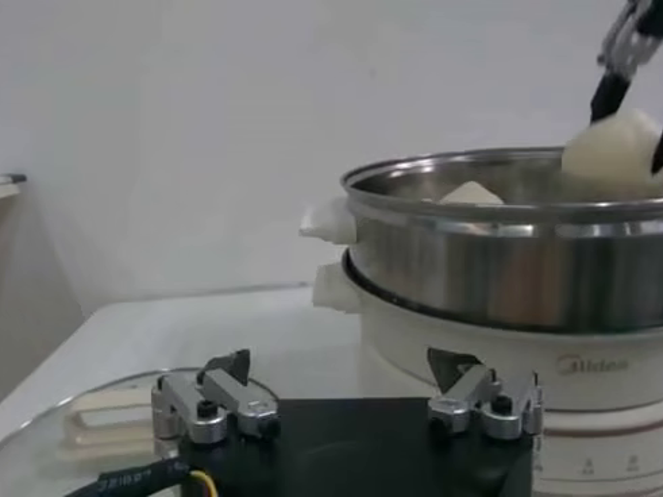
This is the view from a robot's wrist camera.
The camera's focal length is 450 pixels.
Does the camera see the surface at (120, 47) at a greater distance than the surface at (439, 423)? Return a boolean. True
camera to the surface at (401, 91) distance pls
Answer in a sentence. The z-distance from the camera to the surface at (401, 91) is 680 millimeters.
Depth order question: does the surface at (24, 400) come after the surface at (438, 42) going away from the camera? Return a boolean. False
